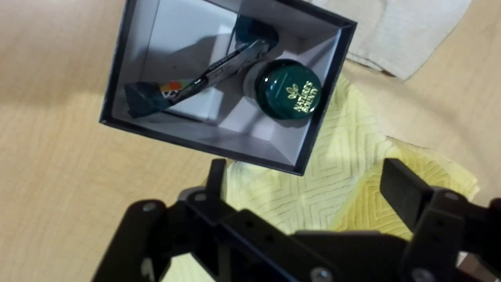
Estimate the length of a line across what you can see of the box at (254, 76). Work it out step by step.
Physical size ≈ 15.1 cm
Edge pixels: (117, 43), (331, 95)
Size in pixels = √((331 − 117)² + (95 − 43)²) = 220 px
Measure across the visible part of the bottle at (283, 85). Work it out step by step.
Physical size ≈ 4.5 cm
Edge pixels: (266, 114), (298, 62)
Size in pixels = √((298 − 266)² + (114 − 62)²) = 61 px
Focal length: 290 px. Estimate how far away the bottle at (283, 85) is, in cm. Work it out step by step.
Depth = focal length × physical size ÷ size in pixels = 290 × 4.5 ÷ 61 = 21.4 cm
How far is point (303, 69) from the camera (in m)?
0.207
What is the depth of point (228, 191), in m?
0.325
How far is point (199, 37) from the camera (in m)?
0.284
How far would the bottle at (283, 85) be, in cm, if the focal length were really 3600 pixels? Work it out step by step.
Depth = focal length × physical size ÷ size in pixels = 3600 × 4.5 ÷ 61 = 265.6 cm
